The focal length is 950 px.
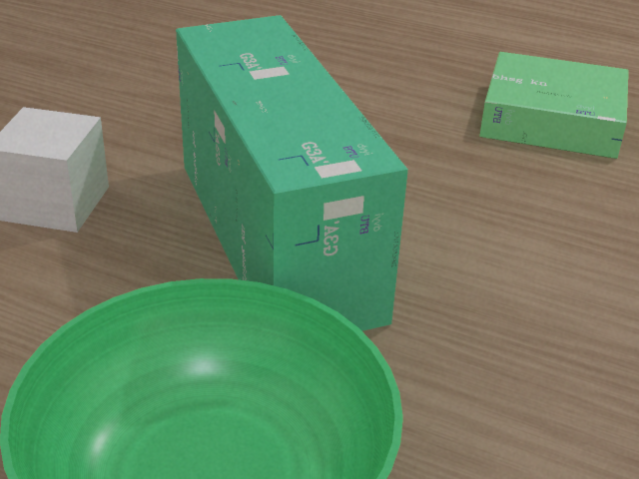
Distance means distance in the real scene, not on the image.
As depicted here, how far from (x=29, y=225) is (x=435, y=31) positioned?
1.200 ft

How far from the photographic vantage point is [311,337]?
0.412m

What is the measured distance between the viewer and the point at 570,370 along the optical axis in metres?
0.444

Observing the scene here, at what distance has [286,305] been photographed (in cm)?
41.5

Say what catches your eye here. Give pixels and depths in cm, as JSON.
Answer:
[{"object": "box", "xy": [556, 105], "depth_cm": 59.3}, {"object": "cube", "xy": [48, 169], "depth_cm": 49.4}]

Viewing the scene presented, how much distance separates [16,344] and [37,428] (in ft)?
0.280

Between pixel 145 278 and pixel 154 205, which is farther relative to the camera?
pixel 154 205

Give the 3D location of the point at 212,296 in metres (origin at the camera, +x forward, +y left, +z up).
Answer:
(0.420, 0.048, -0.025)

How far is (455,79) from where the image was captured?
67.5 centimetres

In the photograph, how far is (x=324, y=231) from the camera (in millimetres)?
414

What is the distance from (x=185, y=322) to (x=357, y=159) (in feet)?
0.345

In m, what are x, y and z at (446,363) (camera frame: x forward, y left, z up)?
(0.444, -0.059, -0.058)

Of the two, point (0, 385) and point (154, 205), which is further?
point (154, 205)

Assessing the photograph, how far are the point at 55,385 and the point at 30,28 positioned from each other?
0.420 m

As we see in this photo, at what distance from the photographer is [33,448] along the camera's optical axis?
361 millimetres

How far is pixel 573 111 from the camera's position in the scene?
58.8cm

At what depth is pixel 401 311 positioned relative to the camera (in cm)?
47.3

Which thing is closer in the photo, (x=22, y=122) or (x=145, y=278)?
(x=145, y=278)
